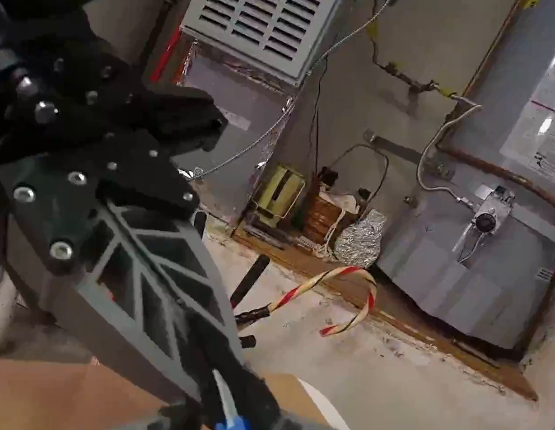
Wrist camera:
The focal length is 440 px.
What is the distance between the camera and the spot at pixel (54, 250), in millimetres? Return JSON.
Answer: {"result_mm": 123}
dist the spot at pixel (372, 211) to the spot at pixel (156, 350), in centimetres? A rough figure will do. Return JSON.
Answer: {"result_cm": 153}
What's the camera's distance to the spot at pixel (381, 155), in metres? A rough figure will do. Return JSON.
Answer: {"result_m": 1.76}
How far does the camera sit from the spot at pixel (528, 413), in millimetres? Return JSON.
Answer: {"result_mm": 1317}
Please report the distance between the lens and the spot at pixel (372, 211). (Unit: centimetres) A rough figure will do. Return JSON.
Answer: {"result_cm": 161}
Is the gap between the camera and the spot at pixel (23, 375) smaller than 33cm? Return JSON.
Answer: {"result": true}
